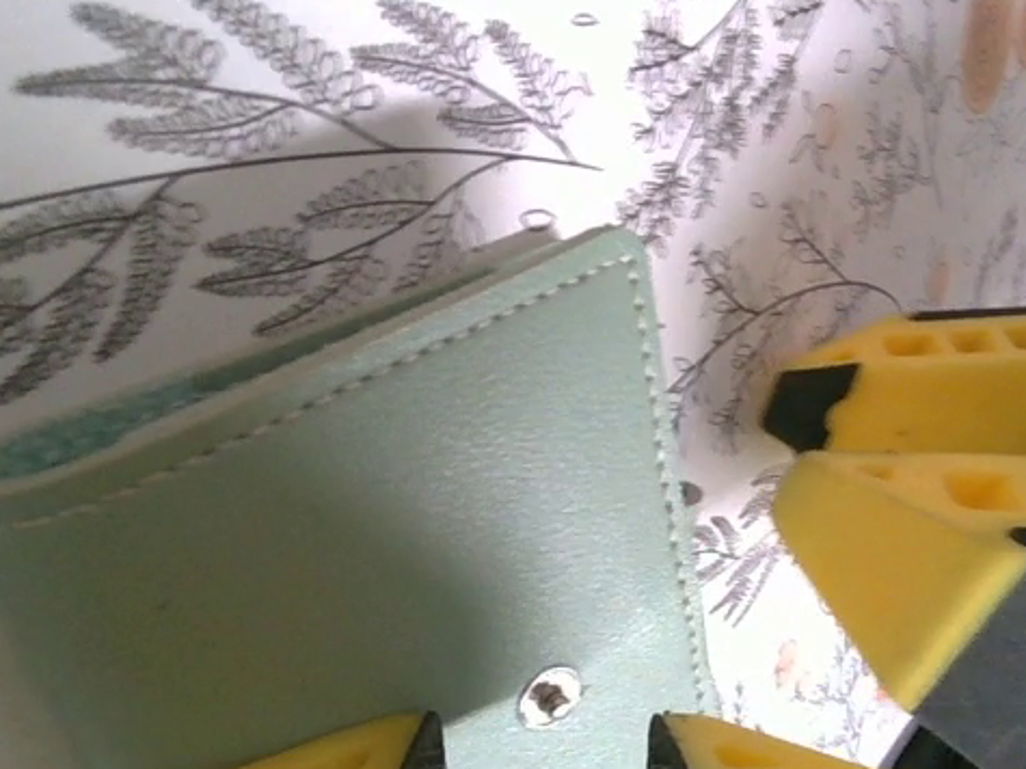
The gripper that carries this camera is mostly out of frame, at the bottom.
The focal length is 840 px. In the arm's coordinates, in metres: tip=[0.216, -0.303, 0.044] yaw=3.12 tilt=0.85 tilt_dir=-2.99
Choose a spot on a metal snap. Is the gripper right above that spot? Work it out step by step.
Metal snap: pixel (549, 696)
Spot straight below the gripper: (491, 720)
Gap right in the picture ≈ 0.009 m
Gap up in the picture ≈ -0.001 m
Picture right, in the arm's axes = (cos(yaw), sin(yaw)) = (cos(3.12), sin(3.12)) = (-1.000, 0.022)
Picture up, in the arm's axes = (-sin(yaw), cos(yaw)) = (-0.022, -1.000)
Move = gap right · picture right + gap up · picture up = 0.009 · (-1.000, 0.022) + (-0.001) · (-0.022, -1.000) = (-0.009, 0.001) m
New position = tip + move = (0.216, -0.303) + (-0.009, 0.001) = (0.207, -0.302) m
Length of the move = √((-0.009)² + 0.001²) = 0.009 m
Lined up (within 0.02 m)? 0.009 < 0.02, so yes
